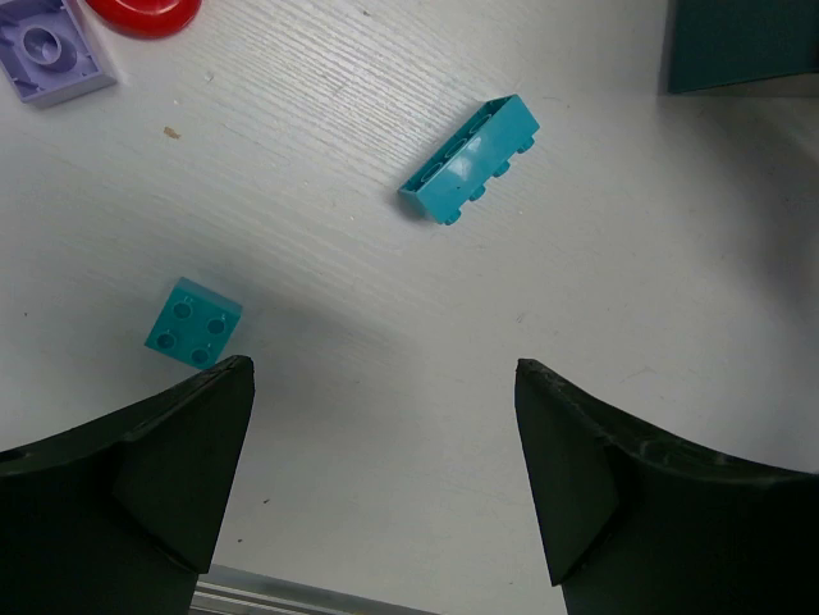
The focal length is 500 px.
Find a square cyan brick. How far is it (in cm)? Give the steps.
Pixel: (193, 320)
Endpoints: (177, 359), (212, 291)
Size in the image = √((212 - 177)² + (359 - 291)²) = 76 px
True size ≈ 3.5 cm
Distance from the camera = focal length · true size / size in the image = 500 · 3.5 / 76 = 23.0 cm
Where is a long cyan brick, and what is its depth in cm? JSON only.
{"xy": [471, 159], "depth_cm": 22.3}
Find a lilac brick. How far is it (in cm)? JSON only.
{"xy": [51, 49], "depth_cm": 18.5}
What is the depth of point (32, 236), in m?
0.218
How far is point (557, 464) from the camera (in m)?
0.108
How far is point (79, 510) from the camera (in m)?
0.070
